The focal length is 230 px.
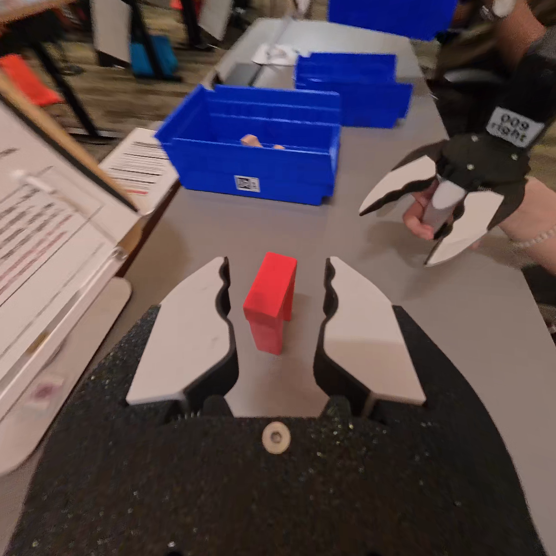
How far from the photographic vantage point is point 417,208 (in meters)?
0.282

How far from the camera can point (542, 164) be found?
1.717 metres

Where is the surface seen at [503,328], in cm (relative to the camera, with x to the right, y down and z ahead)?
(28.8, 6.5, 29.8)

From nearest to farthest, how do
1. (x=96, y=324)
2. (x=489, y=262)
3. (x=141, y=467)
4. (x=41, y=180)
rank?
(x=141, y=467)
(x=41, y=180)
(x=96, y=324)
(x=489, y=262)

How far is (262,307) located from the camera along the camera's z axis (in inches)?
7.36

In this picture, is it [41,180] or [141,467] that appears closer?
[141,467]

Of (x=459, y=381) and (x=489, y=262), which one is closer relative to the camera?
(x=459, y=381)

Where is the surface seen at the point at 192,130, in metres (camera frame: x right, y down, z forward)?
(-0.168, -0.290, 0.457)

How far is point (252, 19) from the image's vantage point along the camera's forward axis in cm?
366.1

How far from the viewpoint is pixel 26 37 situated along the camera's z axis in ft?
3.938

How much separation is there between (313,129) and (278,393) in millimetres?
505

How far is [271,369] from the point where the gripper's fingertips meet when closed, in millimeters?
178

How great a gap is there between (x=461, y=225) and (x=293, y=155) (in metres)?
0.238

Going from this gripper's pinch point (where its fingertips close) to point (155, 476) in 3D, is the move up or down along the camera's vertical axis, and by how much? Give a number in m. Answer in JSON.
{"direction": "down", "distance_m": 0.048}

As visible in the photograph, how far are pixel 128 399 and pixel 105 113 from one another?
309.3 centimetres

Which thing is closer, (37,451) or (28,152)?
(28,152)

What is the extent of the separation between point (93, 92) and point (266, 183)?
3.300 meters

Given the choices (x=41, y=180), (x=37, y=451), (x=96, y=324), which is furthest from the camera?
(x=96, y=324)

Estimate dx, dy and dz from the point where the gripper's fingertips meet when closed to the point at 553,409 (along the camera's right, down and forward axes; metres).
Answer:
(0.294, 0.151, 0.106)

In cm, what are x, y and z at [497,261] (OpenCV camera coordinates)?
(33.4, -2.5, 35.5)

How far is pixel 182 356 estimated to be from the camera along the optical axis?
0.232ft

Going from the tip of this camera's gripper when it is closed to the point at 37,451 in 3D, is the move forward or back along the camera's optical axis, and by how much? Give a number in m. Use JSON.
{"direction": "forward", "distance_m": 0.092}

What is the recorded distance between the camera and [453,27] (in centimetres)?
62.0

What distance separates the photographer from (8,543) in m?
0.200

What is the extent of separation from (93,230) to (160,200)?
23.5 cm

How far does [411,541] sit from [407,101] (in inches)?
28.31

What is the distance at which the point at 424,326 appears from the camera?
0.301 meters
